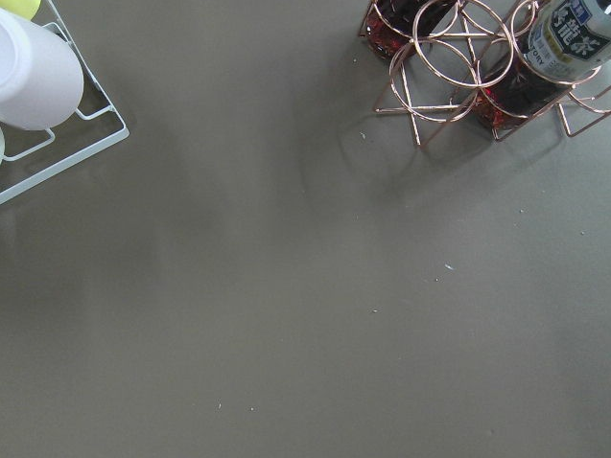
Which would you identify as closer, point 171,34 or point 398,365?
point 398,365

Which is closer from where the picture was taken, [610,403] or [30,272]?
[30,272]

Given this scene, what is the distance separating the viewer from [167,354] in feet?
1.227

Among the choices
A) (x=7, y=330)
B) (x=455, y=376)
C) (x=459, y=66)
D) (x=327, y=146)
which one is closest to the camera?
(x=7, y=330)

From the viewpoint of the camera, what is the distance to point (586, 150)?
490mm

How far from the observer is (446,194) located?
45.1cm

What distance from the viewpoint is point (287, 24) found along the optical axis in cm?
47.1

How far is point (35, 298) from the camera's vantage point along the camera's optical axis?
370 millimetres

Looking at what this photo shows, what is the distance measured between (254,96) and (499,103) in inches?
9.28

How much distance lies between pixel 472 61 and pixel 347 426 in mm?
402

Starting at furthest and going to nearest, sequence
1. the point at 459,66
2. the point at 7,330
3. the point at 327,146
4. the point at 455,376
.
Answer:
the point at 459,66, the point at 327,146, the point at 455,376, the point at 7,330

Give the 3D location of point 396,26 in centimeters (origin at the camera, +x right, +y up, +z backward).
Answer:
(8.8, 19.5, -43.0)

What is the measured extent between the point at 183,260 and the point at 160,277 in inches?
0.96

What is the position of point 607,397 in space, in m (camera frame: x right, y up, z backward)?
(0.289, -0.161, -0.423)

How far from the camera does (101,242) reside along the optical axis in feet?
1.275

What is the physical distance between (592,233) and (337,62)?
1.054 ft

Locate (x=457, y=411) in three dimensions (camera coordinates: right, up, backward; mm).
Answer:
(136, -164, -398)

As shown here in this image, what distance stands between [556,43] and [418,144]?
15.0 centimetres

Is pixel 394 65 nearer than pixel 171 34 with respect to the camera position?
Yes

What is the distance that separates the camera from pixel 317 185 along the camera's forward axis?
0.432 meters

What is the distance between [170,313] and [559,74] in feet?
1.248

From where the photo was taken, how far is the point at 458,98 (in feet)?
1.576

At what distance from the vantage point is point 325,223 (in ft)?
1.390
